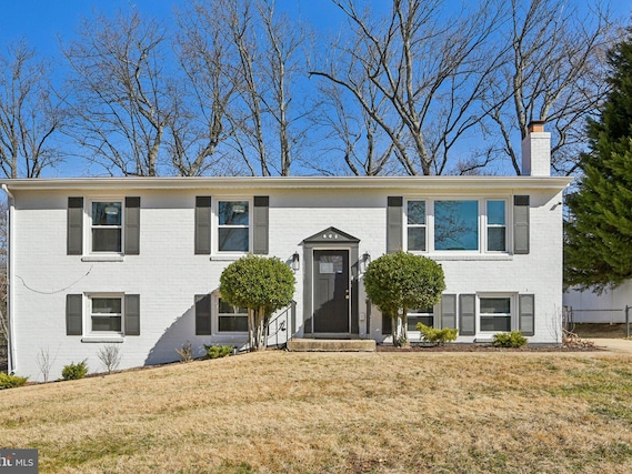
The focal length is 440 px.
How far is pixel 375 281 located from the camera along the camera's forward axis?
9.84 meters

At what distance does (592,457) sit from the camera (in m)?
4.56

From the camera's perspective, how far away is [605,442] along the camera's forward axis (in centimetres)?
490

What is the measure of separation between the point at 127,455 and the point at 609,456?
5195mm

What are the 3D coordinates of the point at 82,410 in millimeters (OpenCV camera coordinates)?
(-3628, 2696, 6849)

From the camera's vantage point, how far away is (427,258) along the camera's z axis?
10.5 metres

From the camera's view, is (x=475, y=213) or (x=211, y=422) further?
(x=475, y=213)

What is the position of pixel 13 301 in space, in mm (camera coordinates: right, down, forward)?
(-7499, 1599, 10933)

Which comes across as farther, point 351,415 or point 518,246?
point 518,246

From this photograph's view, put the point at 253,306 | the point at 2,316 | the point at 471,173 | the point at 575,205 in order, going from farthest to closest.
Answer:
1. the point at 471,173
2. the point at 575,205
3. the point at 2,316
4. the point at 253,306

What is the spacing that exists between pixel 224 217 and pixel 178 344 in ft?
11.1

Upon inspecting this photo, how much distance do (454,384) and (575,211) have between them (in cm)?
1199

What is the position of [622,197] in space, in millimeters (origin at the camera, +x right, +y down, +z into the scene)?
(9792, -1277, 14033)

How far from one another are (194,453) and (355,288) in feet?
21.6

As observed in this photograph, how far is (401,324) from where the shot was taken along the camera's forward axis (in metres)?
10.5

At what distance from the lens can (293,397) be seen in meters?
6.90

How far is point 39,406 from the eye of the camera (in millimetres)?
7296

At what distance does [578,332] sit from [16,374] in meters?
18.1

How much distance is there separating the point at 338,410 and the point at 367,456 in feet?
5.06

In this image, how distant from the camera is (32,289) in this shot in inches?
434

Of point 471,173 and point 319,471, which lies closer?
point 319,471

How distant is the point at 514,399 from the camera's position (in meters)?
6.53

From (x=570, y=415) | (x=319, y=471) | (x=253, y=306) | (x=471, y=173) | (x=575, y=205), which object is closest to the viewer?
(x=319, y=471)
